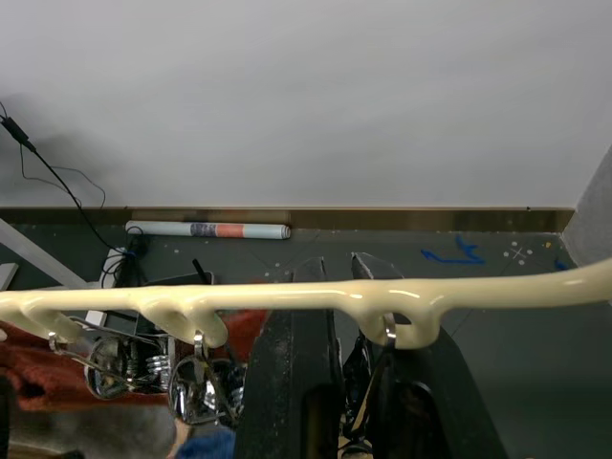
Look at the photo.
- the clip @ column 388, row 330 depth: 6.4 cm
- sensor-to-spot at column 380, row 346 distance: 6.8 cm
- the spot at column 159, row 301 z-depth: 6.6 cm
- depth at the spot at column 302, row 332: 6.7 cm
